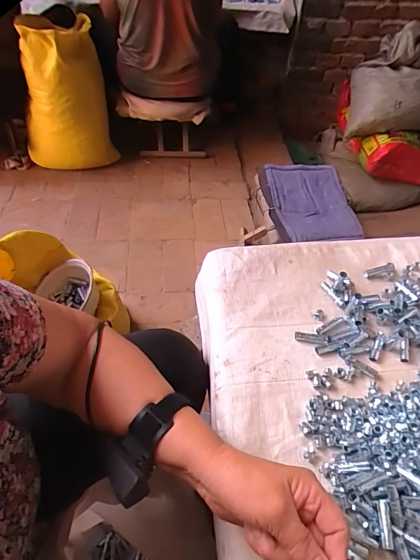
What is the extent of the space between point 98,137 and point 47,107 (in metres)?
0.186

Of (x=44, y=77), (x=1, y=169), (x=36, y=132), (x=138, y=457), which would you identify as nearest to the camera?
(x=138, y=457)

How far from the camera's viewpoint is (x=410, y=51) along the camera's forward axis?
171.6 cm

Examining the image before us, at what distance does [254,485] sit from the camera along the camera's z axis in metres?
0.299

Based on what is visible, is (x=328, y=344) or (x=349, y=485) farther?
(x=328, y=344)

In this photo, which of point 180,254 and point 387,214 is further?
point 387,214

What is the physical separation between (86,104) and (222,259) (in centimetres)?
90.9

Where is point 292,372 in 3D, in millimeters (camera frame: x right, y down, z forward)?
(108, 122, 467)

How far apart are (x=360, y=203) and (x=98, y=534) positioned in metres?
1.711

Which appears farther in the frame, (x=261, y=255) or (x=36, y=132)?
(x=36, y=132)

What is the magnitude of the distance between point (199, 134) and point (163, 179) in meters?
0.242

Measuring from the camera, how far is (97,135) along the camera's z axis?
1298mm

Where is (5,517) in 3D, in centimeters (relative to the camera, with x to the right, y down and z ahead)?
(-19.0, 22.0, 32.9)

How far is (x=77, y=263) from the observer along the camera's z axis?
0.796 metres

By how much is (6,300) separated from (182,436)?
0.674ft

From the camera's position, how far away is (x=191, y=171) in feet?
5.275

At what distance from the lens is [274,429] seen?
0.423 m

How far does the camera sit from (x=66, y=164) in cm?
143.5

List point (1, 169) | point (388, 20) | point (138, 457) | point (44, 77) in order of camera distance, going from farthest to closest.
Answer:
point (388, 20) → point (1, 169) → point (44, 77) → point (138, 457)

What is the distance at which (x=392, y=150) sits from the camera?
1707mm

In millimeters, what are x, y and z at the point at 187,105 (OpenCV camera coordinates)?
(-88, -672, 1375)

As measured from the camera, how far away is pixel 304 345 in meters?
0.490

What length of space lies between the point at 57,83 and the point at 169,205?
533mm
